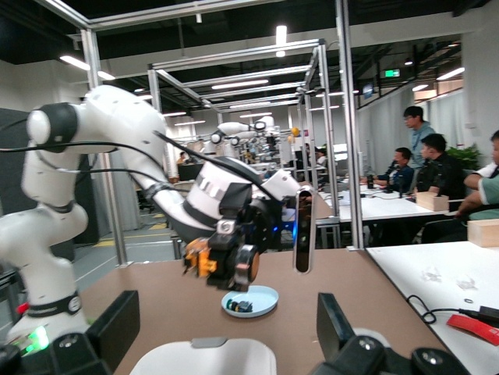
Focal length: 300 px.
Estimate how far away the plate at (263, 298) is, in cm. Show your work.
True size ~ 18.2 cm
Edges: (221, 301), (277, 301)
Size in the image = 277 - 221 = 56 px
Distance from the camera = focal length * true size / size in the image = 300 * 18.2 / 56 = 97.5 cm
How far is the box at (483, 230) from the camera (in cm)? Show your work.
True size ~ 11.4 cm
Edges: (483, 219), (483, 247)
Size in the image = 247 - 219 = 28 px
Distance from the camera = focal length * true size / size in the image = 300 * 11.4 / 28 = 122.1 cm
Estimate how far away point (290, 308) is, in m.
0.931
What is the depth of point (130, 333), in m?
0.139
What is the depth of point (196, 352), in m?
0.517
